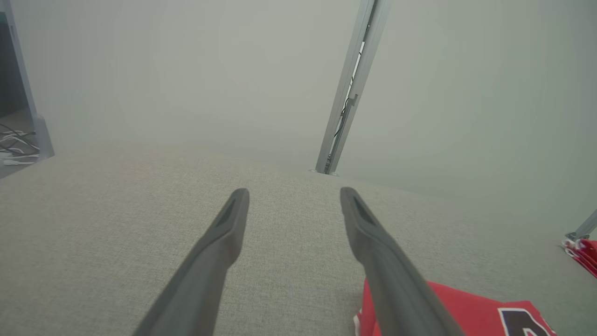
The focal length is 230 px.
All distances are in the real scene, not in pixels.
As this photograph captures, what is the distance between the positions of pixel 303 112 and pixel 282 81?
0.107 metres

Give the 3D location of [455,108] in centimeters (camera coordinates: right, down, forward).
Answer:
(46.7, -15.8, 66.0)

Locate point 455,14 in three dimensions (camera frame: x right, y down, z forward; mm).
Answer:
(405, -378, 563)

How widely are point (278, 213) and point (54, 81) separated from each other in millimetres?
844

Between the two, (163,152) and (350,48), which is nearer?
(163,152)

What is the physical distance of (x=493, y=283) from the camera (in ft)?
0.881

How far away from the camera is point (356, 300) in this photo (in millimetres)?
215

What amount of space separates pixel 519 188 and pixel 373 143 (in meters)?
0.535

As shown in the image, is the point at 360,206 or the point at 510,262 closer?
the point at 360,206

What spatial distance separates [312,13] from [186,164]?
0.478 m

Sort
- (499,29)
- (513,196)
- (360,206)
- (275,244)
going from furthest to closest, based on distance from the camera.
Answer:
(513,196) > (499,29) > (275,244) > (360,206)

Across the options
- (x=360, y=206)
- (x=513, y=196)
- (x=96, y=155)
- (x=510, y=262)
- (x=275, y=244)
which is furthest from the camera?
(x=513, y=196)

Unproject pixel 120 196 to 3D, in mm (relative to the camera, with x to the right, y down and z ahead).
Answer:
(-220, 42, 284)

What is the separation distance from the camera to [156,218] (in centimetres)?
26.1

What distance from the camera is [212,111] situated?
2.262 ft

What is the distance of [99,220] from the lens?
0.798ft

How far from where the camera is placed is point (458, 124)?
678mm

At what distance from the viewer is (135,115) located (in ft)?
2.303

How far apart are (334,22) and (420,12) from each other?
21.9 cm

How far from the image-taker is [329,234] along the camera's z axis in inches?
11.44

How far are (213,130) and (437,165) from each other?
2.383 ft

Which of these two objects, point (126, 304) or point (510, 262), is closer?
point (126, 304)

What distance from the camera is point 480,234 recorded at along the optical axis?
0.369 meters
